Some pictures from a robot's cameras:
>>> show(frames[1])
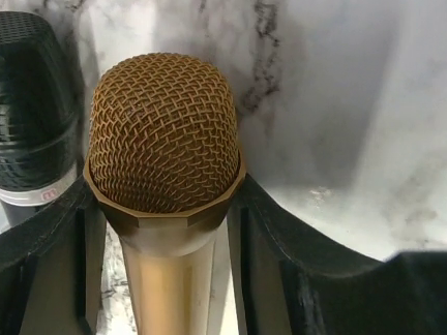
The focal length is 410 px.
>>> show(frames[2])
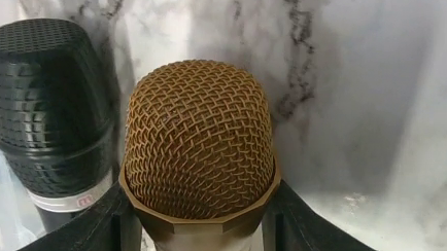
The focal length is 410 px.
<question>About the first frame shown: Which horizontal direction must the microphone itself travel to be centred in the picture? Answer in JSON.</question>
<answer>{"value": "right"}</answer>
